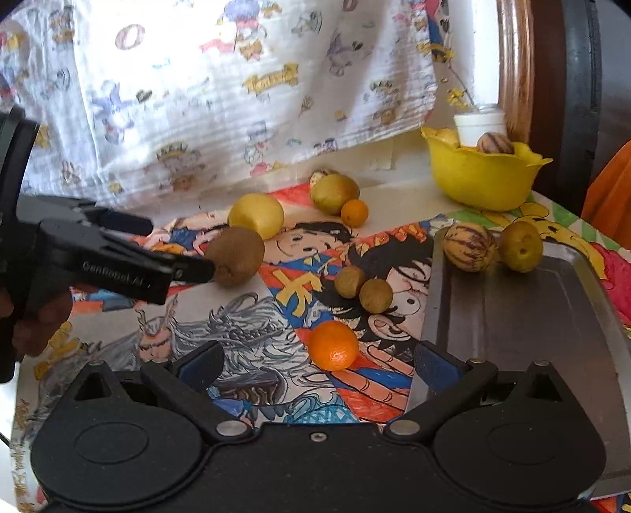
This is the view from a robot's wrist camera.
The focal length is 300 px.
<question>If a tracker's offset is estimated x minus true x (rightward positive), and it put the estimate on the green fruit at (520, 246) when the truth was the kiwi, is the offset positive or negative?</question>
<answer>positive</answer>
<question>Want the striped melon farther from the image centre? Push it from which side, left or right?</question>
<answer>left</answer>
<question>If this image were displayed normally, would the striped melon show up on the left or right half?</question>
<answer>right</answer>
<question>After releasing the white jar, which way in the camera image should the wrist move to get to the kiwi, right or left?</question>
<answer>left</answer>
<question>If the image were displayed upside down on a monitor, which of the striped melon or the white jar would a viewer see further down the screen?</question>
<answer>the white jar</answer>
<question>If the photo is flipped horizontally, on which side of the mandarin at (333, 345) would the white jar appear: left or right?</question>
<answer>left</answer>
